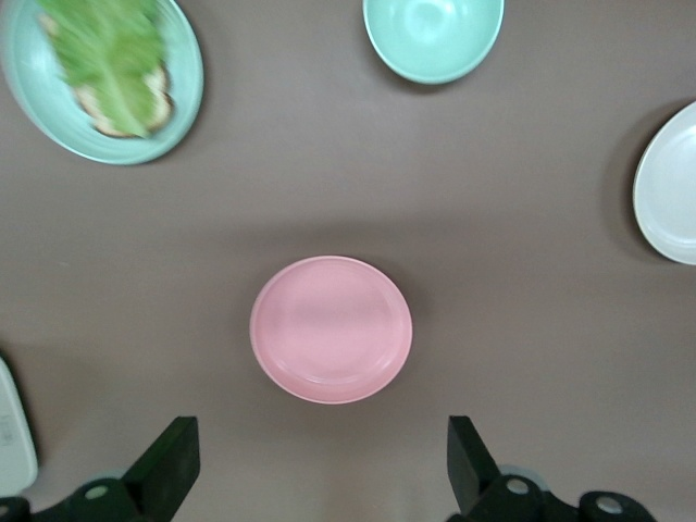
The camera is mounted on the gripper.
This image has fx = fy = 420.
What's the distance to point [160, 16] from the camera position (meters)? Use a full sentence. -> Measured from the camera, point [160, 16] is 0.436 meters away.
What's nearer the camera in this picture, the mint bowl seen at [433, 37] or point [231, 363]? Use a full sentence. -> Between the mint bowl seen at [433, 37] and point [231, 363], the one that comes first in depth is the mint bowl seen at [433, 37].
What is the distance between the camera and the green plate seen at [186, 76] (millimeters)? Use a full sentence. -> The camera is separated from the green plate seen at [186, 76] by 454 millimeters.
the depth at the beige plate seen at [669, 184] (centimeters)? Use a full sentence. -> The beige plate seen at [669, 184] has a depth from the camera of 48.5 centimeters.
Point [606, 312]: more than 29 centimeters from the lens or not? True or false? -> True.
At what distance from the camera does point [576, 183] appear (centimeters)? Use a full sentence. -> Point [576, 183] is at a depth of 49.3 centimeters.
